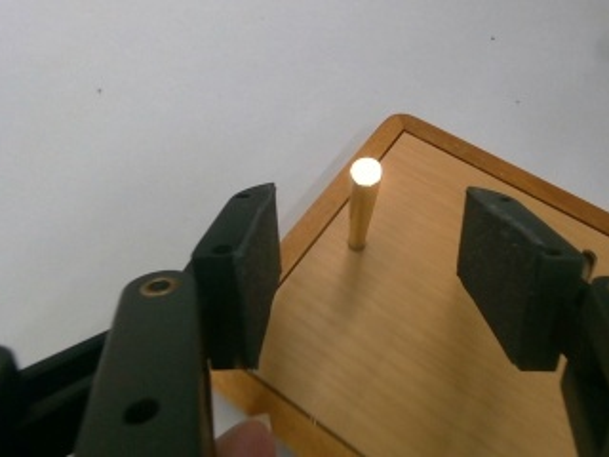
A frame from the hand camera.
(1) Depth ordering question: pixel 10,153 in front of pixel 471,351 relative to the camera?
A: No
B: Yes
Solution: A
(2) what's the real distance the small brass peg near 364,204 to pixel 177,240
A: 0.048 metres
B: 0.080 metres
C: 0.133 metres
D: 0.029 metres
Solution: B
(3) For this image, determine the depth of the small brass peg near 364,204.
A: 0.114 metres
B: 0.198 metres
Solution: A
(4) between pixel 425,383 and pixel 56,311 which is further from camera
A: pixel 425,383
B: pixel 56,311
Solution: B
